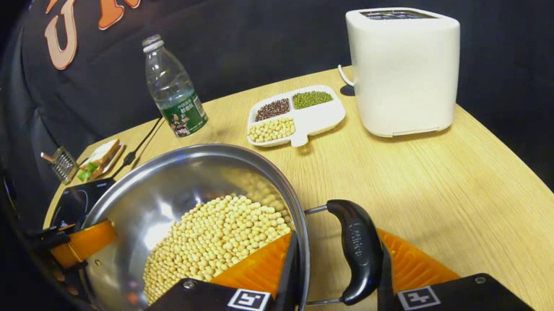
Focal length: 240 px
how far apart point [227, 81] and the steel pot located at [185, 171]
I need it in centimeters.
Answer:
44.8 cm
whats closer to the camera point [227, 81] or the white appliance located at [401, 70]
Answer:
the white appliance located at [401, 70]
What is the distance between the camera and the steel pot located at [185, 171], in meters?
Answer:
0.257 m
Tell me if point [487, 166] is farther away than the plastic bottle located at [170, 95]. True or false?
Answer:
false
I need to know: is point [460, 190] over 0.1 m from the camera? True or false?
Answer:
true
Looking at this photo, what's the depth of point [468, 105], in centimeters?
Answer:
55.1 cm
